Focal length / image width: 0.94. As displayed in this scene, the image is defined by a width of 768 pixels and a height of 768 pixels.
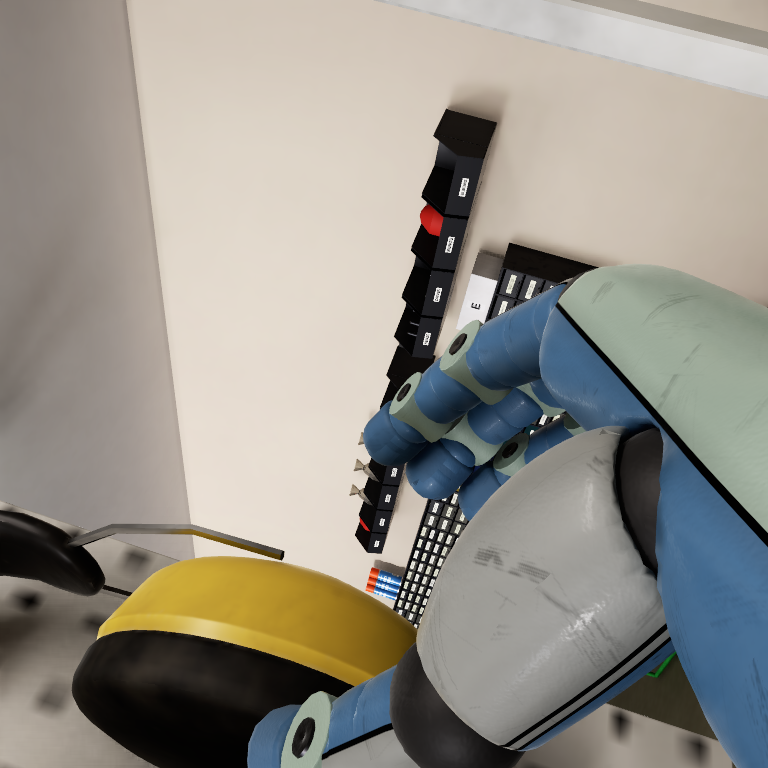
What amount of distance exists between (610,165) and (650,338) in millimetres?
2524

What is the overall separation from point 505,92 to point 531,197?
384 mm

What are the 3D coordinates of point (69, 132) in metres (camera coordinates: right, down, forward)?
(-1.028, -0.822, 2.373)

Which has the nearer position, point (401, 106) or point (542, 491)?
point (542, 491)

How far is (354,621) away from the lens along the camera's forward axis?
0.175 meters

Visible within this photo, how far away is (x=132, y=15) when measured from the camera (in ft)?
8.185

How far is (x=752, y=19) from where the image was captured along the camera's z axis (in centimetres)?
200.0

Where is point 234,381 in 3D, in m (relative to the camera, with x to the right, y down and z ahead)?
(-0.770, -0.013, 3.740)

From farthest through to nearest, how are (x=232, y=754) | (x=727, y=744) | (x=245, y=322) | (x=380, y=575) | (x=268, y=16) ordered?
1. (x=380, y=575)
2. (x=245, y=322)
3. (x=268, y=16)
4. (x=232, y=754)
5. (x=727, y=744)

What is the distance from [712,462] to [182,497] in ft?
15.686

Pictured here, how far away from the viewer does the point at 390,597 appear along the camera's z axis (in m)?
4.624

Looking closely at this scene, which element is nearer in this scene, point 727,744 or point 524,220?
point 727,744

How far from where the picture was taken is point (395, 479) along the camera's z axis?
347.7 cm

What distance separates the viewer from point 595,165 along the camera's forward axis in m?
2.412

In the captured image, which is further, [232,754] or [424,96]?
[424,96]

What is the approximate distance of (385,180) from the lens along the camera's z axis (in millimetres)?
2672

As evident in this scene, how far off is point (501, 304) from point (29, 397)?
1.749 meters

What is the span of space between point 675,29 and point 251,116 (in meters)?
2.245

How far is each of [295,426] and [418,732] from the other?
3810mm

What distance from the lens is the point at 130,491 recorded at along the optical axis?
3755 mm

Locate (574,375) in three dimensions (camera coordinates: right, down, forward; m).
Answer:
(0.026, -0.001, 0.097)

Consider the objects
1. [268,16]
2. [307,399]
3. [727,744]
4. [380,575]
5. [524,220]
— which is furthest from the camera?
[380,575]

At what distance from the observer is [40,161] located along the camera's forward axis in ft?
7.459
